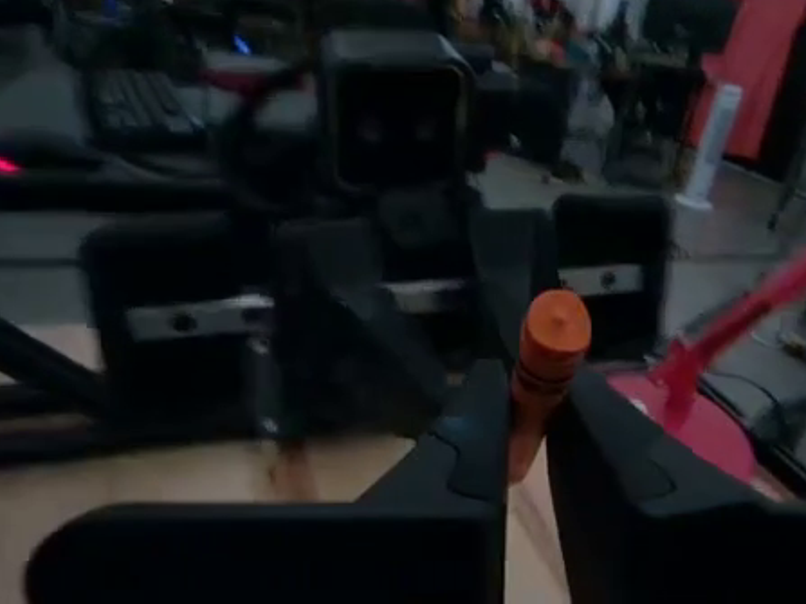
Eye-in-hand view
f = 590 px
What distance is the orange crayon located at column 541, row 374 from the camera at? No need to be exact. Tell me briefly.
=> Somewhere near 8 cm.
